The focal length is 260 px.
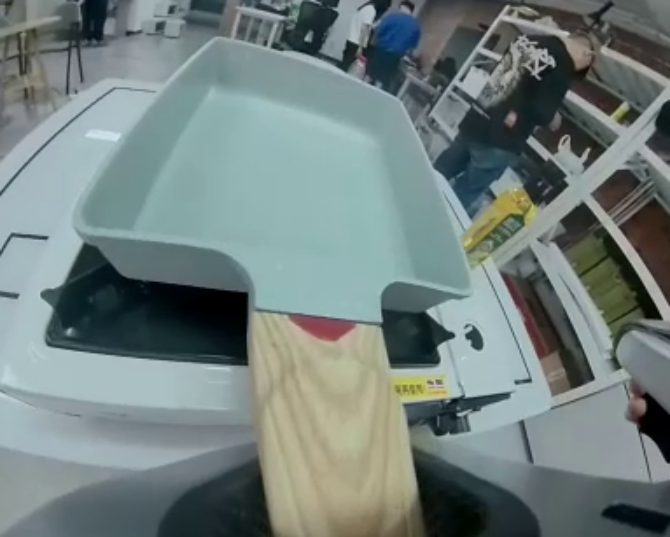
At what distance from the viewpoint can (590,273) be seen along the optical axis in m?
1.23

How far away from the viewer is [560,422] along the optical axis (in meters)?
1.01

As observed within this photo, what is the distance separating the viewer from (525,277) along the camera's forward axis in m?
1.88

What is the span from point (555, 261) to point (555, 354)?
0.57 meters

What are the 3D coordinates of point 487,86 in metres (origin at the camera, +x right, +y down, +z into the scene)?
(0.760, -0.964, 1.141)

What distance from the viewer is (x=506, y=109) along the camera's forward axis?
1.08 metres

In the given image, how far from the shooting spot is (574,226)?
4.736 ft

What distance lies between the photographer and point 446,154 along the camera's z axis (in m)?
1.50

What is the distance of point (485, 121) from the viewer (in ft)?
3.91

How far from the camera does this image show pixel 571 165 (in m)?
1.29

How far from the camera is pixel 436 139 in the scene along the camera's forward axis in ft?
8.29

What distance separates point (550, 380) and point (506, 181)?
1.43 m

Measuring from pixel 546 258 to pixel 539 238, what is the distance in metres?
0.23

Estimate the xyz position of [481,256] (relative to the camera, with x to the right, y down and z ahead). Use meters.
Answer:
(0.223, -0.024, 0.374)

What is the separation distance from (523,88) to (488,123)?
246 mm

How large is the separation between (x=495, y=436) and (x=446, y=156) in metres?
1.65

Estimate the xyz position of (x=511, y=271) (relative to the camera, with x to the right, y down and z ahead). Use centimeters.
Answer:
(139.0, -0.8, 185.8)
